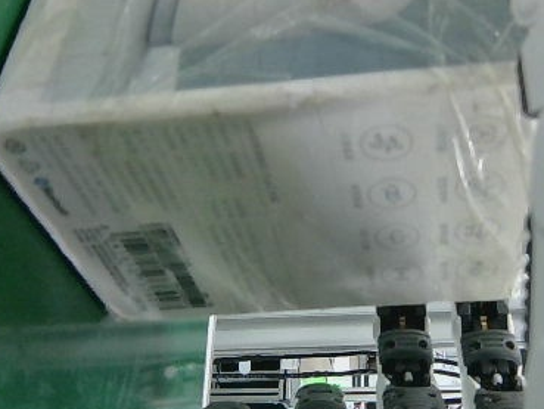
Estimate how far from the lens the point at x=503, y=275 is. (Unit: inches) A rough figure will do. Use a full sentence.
The point at x=503, y=275 is at a depth of 7 inches.
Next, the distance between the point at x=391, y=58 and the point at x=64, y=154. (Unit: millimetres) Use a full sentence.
The point at x=391, y=58 and the point at x=64, y=154 sit about 72 millimetres from each other.
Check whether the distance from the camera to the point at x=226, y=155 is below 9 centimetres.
No
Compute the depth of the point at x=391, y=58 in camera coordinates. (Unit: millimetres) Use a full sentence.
Seen from the camera, the point at x=391, y=58 lies at a depth of 134 millimetres.
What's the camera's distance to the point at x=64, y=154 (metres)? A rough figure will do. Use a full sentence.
Measured from the camera, the point at x=64, y=154 is 0.15 metres away.
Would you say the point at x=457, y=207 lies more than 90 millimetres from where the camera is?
Yes
